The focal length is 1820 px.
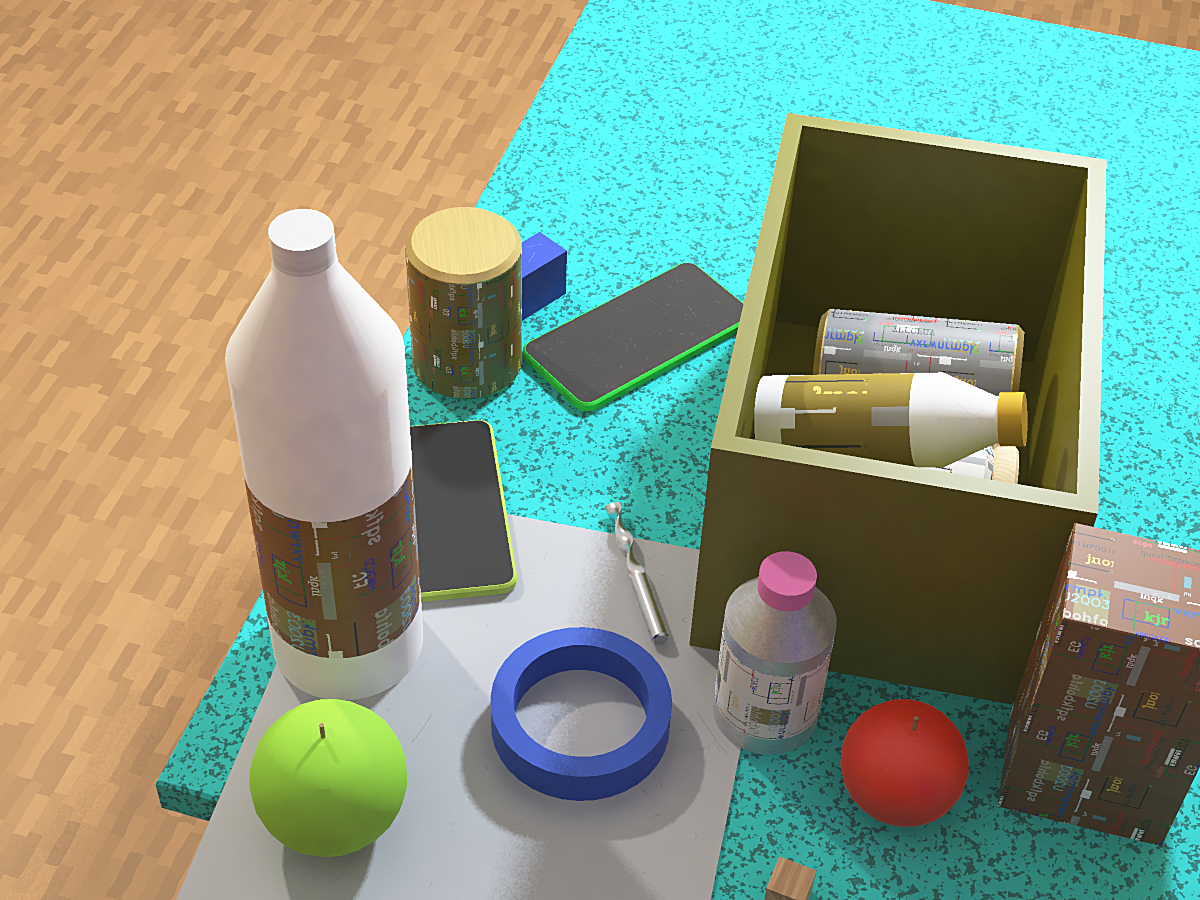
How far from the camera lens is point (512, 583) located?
3.581 feet

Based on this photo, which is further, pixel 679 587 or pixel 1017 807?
pixel 679 587

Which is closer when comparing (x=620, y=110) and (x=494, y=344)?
(x=494, y=344)

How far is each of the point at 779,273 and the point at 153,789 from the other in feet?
3.488

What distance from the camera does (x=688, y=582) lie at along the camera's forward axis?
3.626 feet

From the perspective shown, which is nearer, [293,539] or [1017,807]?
[293,539]

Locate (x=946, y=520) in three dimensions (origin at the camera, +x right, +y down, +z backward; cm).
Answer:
(18.1, 3.7, -95.2)

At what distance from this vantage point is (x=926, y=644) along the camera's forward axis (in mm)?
1027

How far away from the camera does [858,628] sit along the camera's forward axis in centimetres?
102.9

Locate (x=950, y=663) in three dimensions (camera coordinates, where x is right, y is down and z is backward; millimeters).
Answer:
(200, 122, -1035)

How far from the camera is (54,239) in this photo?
2.536 m

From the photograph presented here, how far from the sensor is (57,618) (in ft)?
6.833

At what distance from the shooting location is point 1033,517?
0.937 meters

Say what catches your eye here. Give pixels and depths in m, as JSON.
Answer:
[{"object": "phone", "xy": [635, 336], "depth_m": 1.244}]

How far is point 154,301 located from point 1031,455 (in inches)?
62.09

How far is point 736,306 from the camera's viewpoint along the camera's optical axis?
1.268 metres

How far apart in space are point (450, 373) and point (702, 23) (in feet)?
1.605

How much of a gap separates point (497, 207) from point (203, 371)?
3.647 feet
